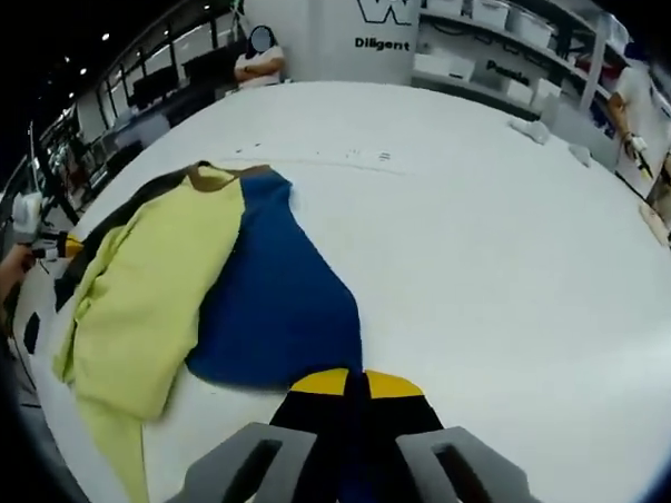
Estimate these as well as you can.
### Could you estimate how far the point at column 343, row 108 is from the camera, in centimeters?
around 44.4 cm

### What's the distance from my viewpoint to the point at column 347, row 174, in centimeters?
around 26.8 cm

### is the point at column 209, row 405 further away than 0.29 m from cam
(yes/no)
no

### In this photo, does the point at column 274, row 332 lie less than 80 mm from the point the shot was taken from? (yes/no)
no

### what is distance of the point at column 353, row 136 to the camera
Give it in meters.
around 0.341 m

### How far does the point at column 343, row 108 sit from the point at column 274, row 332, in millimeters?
around 478 mm

